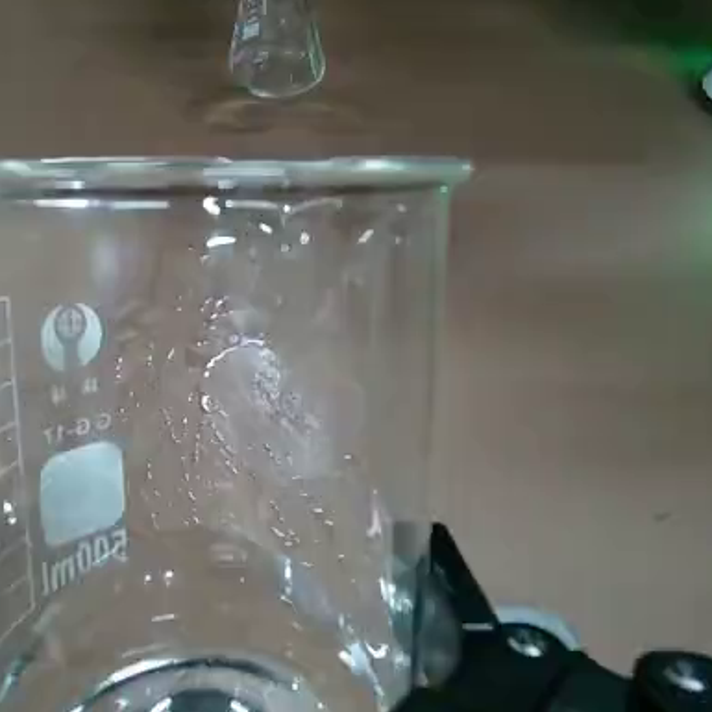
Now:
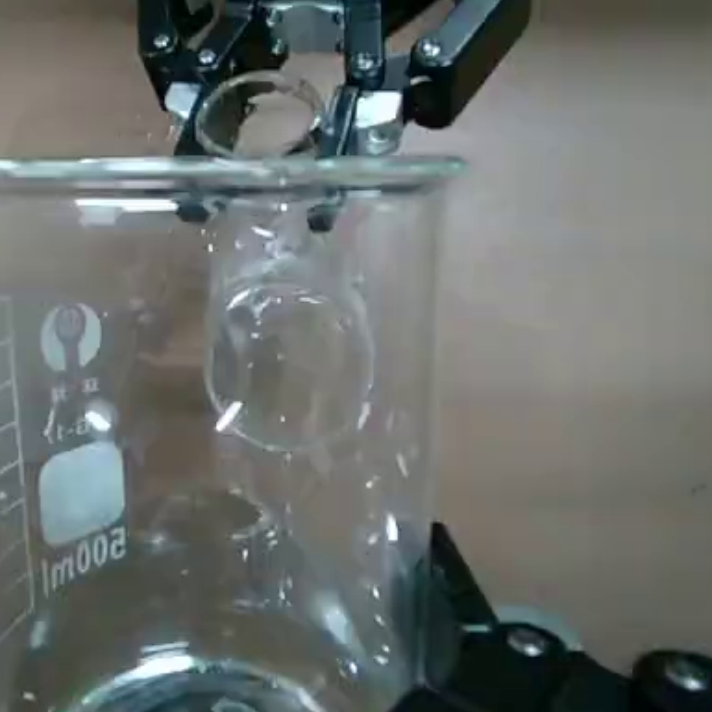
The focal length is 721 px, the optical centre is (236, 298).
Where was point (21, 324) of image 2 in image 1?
moved
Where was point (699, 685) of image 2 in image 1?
on the gripper
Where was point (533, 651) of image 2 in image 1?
on the gripper
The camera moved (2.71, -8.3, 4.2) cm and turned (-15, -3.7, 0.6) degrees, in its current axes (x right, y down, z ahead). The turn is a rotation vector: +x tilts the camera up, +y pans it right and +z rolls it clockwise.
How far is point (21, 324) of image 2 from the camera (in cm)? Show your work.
Same point in image 1: it moved, so can't triangulate
Estimated depth ≈ 19.2 cm
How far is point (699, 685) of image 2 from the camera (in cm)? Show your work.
Same point in image 1: it moves with the camera, so can't triangulate
Estimated depth ≈ 8.6 cm
